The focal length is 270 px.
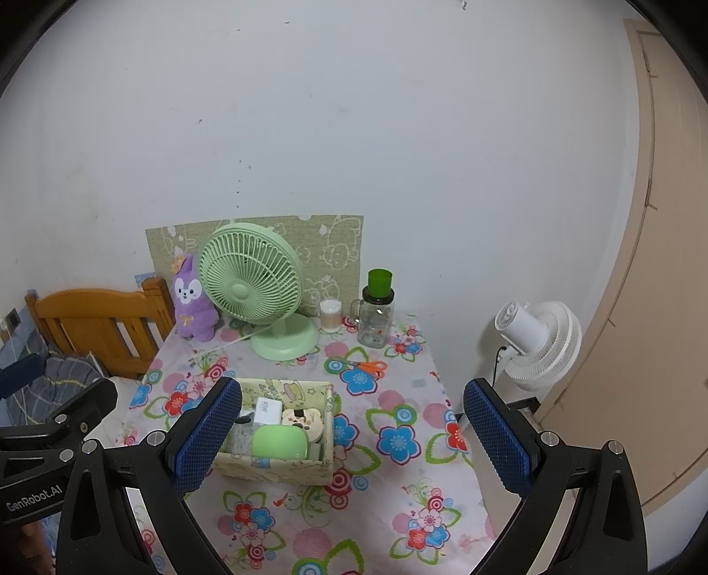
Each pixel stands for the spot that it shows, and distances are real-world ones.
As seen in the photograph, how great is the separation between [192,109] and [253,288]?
1.526ft

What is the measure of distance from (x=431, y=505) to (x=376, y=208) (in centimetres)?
62.5

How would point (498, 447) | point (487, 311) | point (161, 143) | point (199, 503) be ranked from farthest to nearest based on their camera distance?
point (487, 311), point (161, 143), point (199, 503), point (498, 447)

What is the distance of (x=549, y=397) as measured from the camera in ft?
3.58

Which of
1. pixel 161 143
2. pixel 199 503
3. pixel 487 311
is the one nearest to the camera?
pixel 199 503

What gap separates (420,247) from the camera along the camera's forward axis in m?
0.69

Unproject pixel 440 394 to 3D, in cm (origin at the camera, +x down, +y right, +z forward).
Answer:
(19.6, 18.7, 53.7)

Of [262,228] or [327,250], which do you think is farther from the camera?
[327,250]

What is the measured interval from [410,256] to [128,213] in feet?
2.61

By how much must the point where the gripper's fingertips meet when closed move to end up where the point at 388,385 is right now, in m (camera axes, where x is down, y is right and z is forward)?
(0.140, 0.077, 0.431)

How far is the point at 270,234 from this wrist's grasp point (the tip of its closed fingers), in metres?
0.36

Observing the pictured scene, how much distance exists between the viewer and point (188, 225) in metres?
0.59

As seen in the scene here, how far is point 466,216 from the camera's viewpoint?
25.41 inches

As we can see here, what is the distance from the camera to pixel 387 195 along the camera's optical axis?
606 millimetres

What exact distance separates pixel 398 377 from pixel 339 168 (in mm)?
485

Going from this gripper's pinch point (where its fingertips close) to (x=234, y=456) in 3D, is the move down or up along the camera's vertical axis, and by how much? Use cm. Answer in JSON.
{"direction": "down", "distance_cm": 17.6}

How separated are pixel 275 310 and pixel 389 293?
248mm

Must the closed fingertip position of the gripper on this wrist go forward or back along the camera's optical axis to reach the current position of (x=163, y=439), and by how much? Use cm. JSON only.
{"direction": "back", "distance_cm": 6.8}

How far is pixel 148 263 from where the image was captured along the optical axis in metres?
0.62

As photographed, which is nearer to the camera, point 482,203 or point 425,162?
point 425,162

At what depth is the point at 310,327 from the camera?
0.69m

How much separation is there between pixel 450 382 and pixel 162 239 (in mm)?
1114

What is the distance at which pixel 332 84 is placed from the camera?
448 millimetres

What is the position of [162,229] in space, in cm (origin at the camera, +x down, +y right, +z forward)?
(-19.5, -50.9, 58.2)

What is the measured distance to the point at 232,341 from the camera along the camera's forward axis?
25.71 inches

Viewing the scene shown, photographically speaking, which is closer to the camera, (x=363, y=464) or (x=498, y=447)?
(x=498, y=447)

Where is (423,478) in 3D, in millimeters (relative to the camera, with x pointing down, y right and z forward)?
(296, 119, 378)
